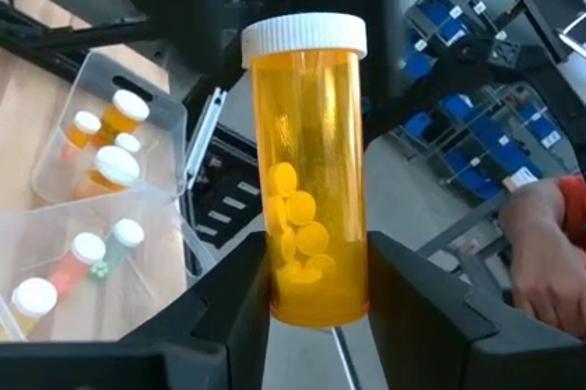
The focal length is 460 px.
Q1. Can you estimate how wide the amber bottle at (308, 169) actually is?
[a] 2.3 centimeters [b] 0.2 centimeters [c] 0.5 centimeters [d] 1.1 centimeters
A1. a

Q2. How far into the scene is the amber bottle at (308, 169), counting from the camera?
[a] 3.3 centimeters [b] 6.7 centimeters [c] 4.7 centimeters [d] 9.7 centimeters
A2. d

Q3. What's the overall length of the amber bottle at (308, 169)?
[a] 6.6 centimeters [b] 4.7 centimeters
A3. a

